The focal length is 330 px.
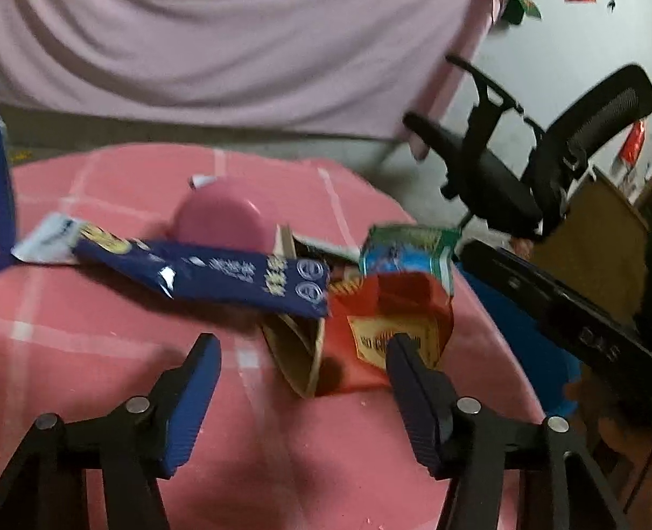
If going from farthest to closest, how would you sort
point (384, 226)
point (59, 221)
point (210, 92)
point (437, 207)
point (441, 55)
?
point (437, 207), point (441, 55), point (210, 92), point (384, 226), point (59, 221)

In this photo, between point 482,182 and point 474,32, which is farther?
point 474,32

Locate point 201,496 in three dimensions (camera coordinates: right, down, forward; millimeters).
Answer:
(-43, 85, 91)

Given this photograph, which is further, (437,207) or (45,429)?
(437,207)

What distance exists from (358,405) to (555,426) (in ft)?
0.334

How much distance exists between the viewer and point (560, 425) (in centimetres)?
6.2

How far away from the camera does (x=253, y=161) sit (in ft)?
0.936

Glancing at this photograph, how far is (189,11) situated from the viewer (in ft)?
2.041

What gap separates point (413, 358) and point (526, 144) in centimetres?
168.9

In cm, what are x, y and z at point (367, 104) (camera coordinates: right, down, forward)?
(15.1, -55.1, 104.2)

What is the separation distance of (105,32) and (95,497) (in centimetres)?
97.0

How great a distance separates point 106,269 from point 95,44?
2.845 feet

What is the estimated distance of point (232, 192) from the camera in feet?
0.522

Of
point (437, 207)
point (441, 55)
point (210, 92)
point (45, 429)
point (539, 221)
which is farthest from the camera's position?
point (437, 207)

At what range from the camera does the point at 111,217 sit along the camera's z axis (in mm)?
169

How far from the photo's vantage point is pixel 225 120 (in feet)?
3.008

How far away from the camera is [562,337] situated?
0.363 feet

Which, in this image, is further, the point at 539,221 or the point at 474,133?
the point at 539,221

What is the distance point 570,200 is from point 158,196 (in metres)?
0.852

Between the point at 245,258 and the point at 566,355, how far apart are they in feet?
1.596

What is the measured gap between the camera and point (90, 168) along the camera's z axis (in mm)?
194

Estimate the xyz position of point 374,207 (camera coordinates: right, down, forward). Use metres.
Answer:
(0.050, -0.057, 0.328)

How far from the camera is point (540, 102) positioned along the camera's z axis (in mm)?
1176
